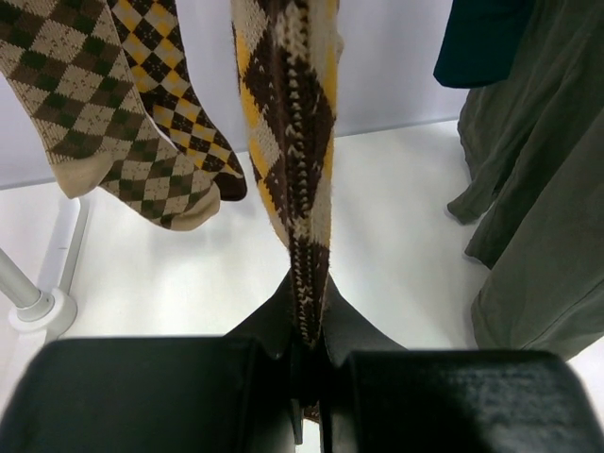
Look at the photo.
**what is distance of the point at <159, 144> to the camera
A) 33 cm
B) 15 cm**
A

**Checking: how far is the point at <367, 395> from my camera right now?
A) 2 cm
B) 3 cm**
B

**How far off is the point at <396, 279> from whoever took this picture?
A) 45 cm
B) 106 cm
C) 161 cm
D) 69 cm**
A

